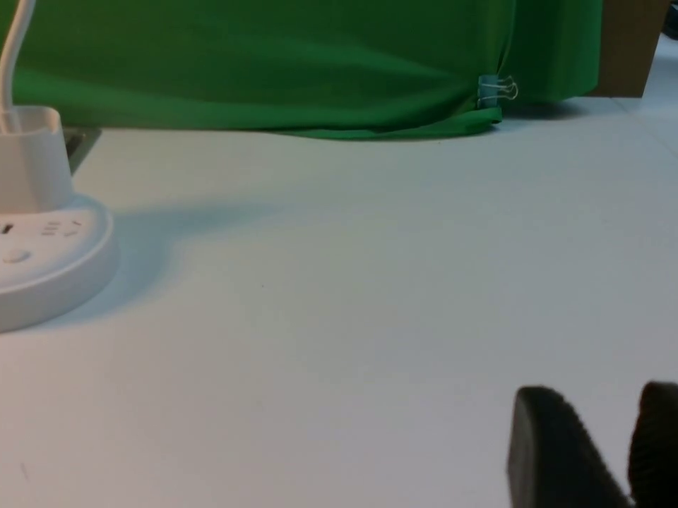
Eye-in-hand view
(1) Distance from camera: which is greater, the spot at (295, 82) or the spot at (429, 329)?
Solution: the spot at (295, 82)
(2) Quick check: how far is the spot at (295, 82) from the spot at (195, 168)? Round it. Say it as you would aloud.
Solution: five inches
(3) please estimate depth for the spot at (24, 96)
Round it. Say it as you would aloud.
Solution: twenty-four inches
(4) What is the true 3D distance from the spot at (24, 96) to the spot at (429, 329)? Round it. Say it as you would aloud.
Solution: eighteen inches
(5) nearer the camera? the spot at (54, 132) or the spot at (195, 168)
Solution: the spot at (54, 132)
